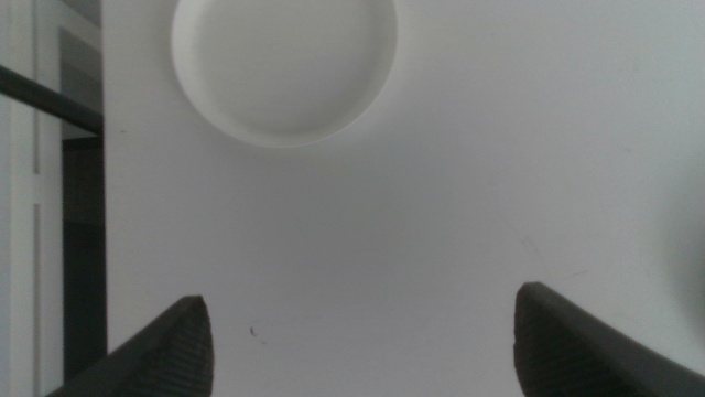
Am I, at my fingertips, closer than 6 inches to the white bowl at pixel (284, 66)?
no
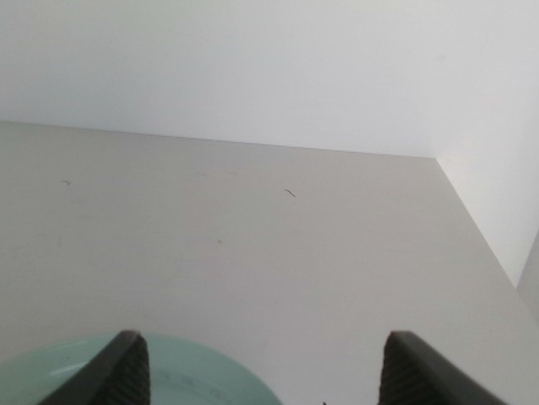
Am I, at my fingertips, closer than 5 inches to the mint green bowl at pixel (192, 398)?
no
